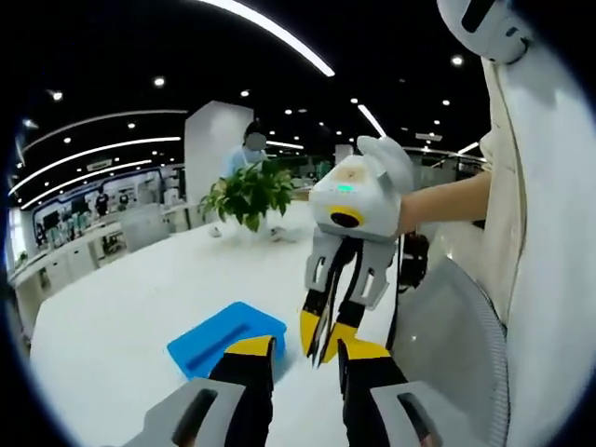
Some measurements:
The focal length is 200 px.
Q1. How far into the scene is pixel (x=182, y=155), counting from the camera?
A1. 400 centimetres

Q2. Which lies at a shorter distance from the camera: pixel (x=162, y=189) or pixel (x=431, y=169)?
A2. pixel (x=162, y=189)

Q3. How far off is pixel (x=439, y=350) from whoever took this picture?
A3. 20 centimetres

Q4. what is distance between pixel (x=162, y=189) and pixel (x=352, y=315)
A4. 505 centimetres

